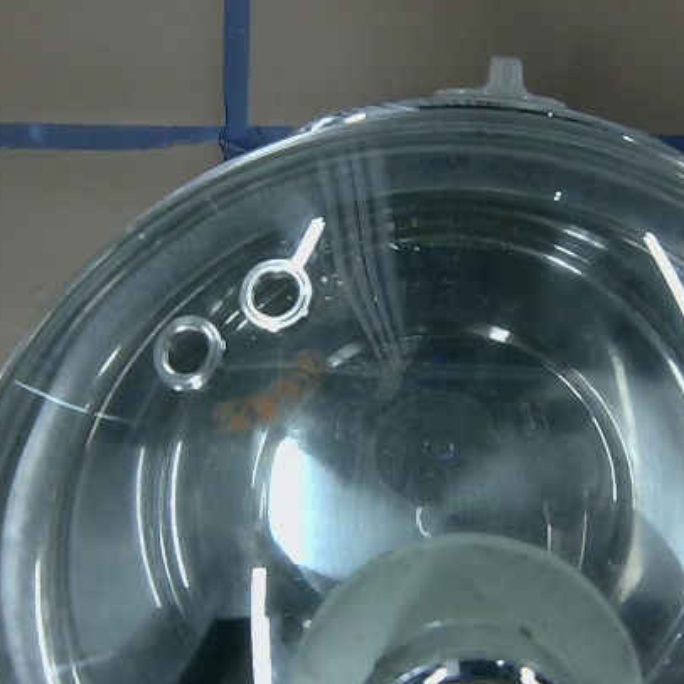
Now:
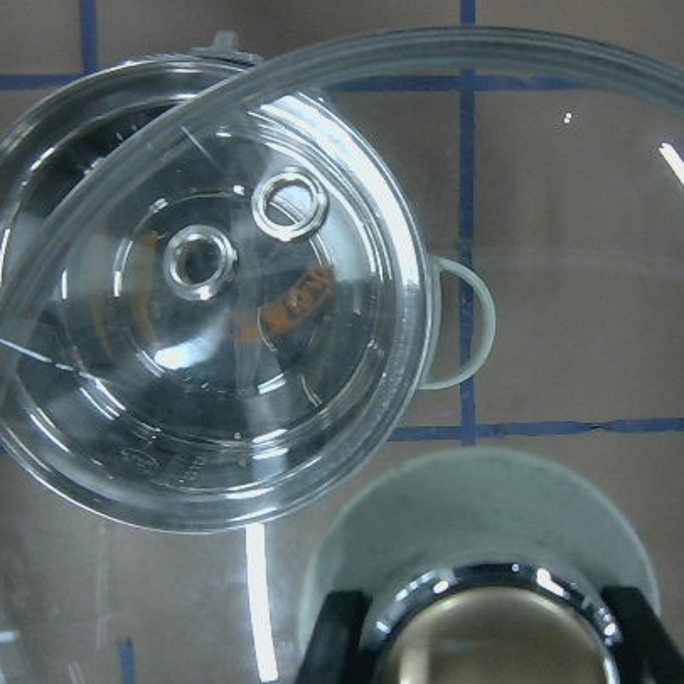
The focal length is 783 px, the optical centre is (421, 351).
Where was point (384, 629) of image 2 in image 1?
moved
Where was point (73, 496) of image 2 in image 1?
out of view
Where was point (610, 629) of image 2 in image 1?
moved
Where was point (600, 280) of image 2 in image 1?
out of view
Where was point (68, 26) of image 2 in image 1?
[205, 49]
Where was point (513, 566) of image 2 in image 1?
moved
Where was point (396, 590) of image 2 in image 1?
moved
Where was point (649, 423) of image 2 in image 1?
out of view
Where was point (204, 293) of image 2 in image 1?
hidden
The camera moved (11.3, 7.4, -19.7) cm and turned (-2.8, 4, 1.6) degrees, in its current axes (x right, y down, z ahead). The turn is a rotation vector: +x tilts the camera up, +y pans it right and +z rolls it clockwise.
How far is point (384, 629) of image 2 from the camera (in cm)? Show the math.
In image 1: it moved, so can't triangulate
Depth ≈ 12.7 cm
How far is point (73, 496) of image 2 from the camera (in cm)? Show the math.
In image 1: out of view, so can't triangulate
Depth ≈ 36.9 cm
